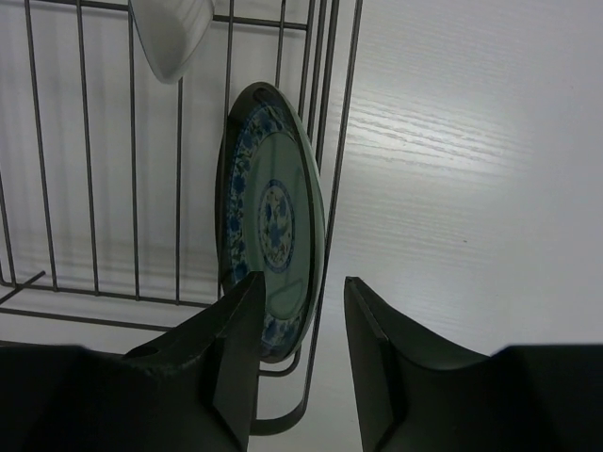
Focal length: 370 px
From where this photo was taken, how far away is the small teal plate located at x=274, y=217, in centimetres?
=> 20cm
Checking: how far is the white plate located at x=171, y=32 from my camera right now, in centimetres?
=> 14cm
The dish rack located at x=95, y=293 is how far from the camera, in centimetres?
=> 28cm
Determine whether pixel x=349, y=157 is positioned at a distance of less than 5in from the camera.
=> no
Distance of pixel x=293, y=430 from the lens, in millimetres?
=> 320mm
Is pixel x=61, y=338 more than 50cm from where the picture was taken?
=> no
